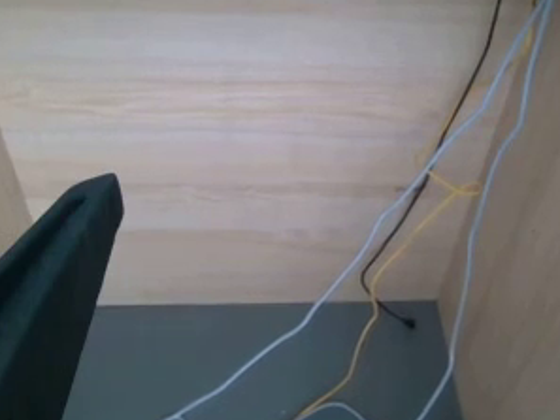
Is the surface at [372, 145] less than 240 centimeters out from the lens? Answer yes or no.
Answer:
Yes
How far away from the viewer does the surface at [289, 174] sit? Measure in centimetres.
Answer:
101.2 centimeters
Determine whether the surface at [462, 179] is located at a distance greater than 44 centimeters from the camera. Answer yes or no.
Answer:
Yes
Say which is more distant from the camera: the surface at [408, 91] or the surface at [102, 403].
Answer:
The surface at [102, 403]
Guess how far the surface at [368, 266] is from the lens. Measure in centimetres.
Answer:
117.5 centimeters
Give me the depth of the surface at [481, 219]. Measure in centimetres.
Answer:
101.5 centimeters
